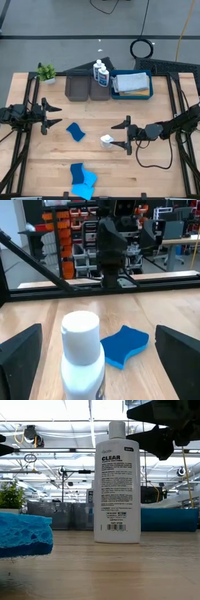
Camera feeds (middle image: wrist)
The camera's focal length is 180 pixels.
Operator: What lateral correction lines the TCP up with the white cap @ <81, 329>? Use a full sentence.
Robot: The side offset from the fingertips to the white cap @ <81, 329> works out to 0.011 meters left.
